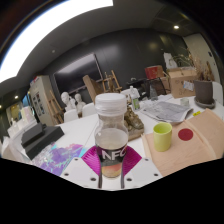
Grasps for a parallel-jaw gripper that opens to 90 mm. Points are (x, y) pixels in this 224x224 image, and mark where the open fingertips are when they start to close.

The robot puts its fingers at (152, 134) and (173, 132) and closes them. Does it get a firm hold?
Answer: Yes

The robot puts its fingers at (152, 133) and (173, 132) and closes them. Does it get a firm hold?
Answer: Yes

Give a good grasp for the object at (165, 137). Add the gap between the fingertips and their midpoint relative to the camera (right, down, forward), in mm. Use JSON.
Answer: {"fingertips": [[152, 134], [173, 132]], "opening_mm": 90, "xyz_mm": [195, 87, 291]}

